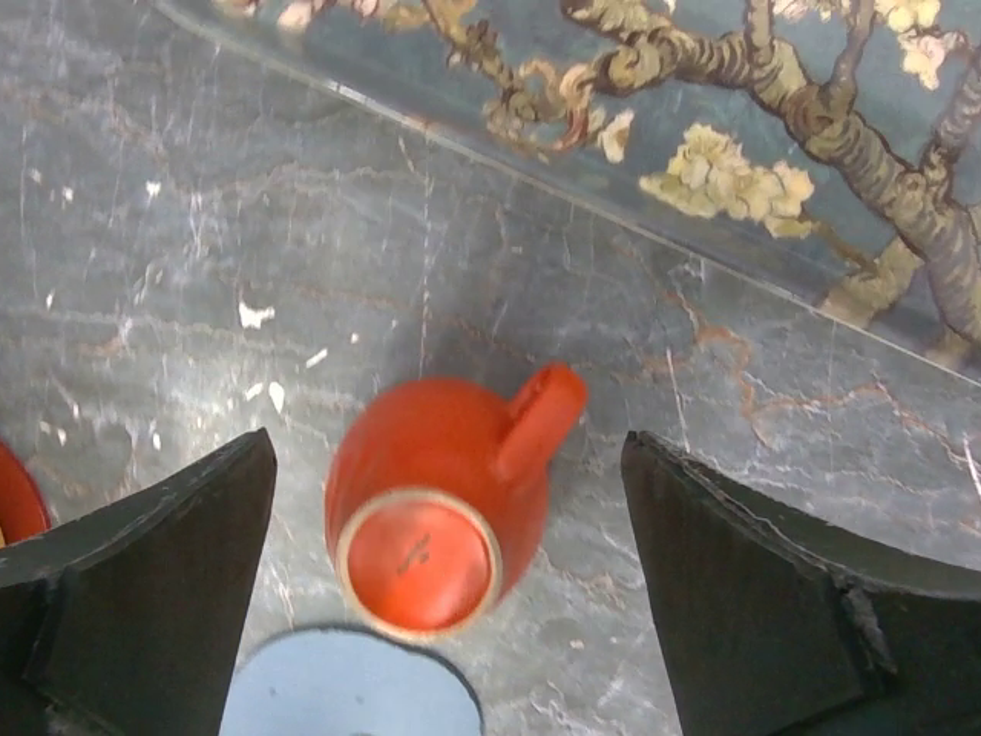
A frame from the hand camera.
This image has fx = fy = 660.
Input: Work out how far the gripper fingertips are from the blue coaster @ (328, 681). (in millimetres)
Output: 118
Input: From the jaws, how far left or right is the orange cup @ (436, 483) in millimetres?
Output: left by 2
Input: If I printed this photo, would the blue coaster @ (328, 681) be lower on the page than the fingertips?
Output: yes
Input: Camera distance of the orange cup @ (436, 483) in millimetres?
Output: 149
